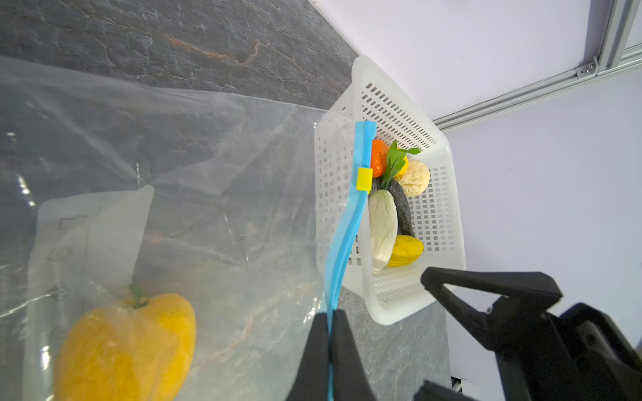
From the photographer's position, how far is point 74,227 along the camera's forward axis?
14.7 cm

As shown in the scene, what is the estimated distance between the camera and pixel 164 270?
0.18 metres

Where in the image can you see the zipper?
(347, 222)

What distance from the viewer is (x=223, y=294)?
0.682 feet

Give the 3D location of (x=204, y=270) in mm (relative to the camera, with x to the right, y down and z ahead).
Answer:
(-107, 60, 200)

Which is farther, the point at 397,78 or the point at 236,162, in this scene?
the point at 397,78

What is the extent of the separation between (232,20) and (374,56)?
1.154ft

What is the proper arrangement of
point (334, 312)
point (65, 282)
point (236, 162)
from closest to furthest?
point (334, 312), point (65, 282), point (236, 162)

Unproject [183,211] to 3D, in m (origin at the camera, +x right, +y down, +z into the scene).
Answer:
(-0.122, 0.012, 0.194)

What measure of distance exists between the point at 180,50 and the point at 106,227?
6.20 inches

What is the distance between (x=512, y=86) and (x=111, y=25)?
32.27 inches

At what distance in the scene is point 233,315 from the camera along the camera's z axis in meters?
0.21

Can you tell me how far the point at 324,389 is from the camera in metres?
0.06

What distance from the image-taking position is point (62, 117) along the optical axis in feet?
0.49

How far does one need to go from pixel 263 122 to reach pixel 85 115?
0.15 meters

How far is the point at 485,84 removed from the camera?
60.2 cm

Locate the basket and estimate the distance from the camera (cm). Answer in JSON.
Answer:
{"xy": [448, 180], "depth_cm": 46.9}

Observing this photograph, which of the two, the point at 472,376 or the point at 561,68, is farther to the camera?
the point at 472,376

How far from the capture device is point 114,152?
16.6 centimetres
